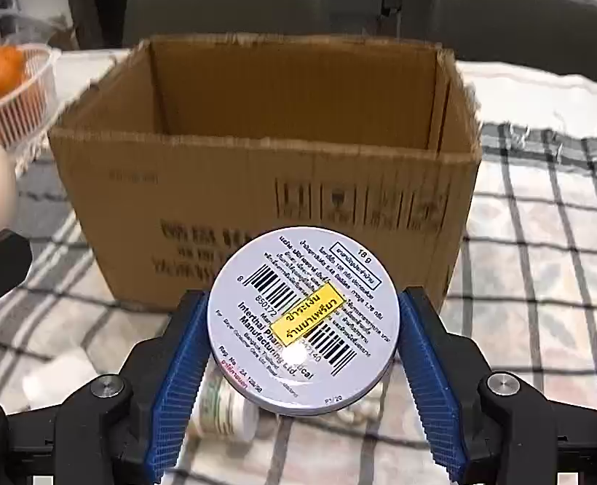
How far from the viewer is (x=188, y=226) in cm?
24.2

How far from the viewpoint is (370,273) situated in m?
0.114

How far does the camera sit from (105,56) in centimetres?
68.6

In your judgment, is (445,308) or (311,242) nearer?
(311,242)

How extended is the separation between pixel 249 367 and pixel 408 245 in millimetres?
138

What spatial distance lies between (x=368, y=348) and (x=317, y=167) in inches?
4.29

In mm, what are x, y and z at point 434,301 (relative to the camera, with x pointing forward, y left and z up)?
(251, -78, -35)

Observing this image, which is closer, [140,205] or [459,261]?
[140,205]

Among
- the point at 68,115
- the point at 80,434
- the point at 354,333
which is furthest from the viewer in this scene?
the point at 68,115

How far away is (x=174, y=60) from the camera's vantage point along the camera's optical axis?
0.323m

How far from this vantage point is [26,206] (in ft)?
1.344

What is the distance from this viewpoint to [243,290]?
0.370 feet

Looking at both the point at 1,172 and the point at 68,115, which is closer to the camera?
the point at 1,172

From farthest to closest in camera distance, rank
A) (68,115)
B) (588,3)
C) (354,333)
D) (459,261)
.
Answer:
(588,3) > (459,261) > (68,115) > (354,333)

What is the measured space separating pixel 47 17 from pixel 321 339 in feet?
6.633

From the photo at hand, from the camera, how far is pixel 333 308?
11.0 centimetres

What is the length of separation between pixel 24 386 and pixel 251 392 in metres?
0.235

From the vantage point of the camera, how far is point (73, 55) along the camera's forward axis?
71.2 cm

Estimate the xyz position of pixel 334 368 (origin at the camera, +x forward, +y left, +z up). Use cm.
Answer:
(10.4, -0.8, -3.0)

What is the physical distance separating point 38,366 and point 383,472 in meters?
0.247

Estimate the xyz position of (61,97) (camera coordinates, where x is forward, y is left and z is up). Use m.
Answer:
(0.587, 0.362, 0.210)

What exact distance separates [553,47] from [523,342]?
22.00 inches

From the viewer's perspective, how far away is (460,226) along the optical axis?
0.210 meters
